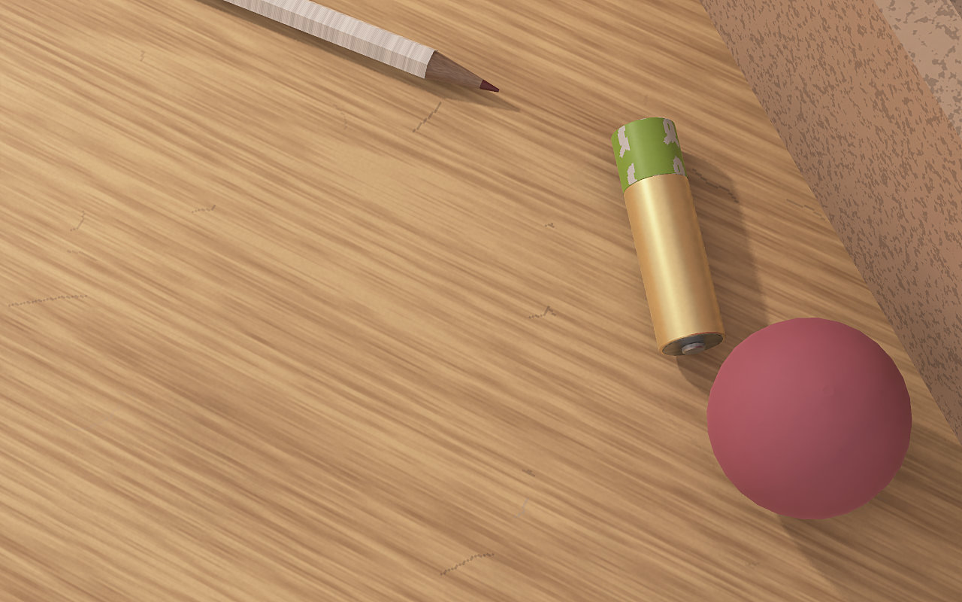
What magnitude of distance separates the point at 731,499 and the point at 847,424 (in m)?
0.042

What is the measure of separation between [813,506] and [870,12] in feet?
0.306

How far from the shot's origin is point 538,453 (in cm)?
34.0

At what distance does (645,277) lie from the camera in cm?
34.2

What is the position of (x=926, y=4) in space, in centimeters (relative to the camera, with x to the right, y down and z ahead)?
(7.9, -5.3, 28.9)

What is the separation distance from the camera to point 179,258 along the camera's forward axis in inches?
13.94

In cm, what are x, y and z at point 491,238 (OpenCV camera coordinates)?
(0.2, -1.4, 35.5)

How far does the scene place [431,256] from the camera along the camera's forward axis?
1.161 feet

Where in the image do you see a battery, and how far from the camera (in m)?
(667,237), 0.340 m

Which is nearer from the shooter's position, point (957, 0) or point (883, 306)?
point (883, 306)

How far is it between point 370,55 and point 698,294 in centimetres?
9.3

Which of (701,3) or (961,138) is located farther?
(701,3)

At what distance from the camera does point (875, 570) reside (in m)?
0.331

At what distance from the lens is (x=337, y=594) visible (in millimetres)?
330

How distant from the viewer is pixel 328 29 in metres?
0.365

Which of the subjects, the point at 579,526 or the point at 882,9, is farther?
the point at 579,526

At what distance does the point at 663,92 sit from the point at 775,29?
0.036 metres

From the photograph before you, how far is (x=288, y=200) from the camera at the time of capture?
358 mm
